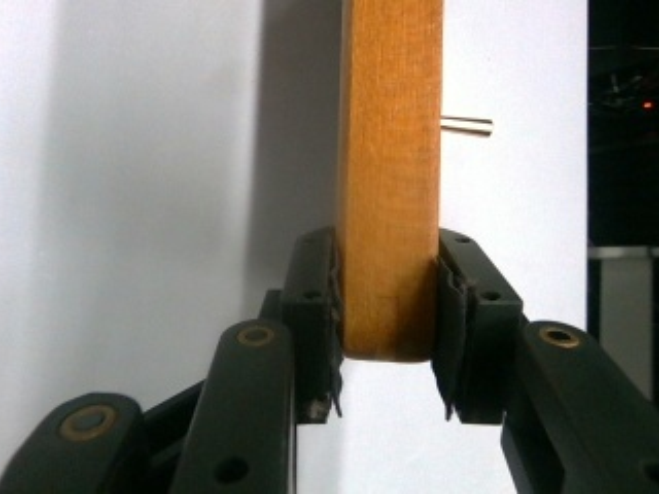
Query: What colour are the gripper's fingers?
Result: Black or dark grey
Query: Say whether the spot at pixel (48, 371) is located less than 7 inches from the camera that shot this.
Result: Yes
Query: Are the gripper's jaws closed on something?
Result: Yes, they are holding a piece of wood.
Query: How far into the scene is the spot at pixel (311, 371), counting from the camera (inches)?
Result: 3.0 inches
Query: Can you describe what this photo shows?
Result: A gripper holds a long piece of wood between its two jaws, over a plain pale surface. A thin metal pin can be seen beside the wood, and a dark area lies beyond the surface on the right.
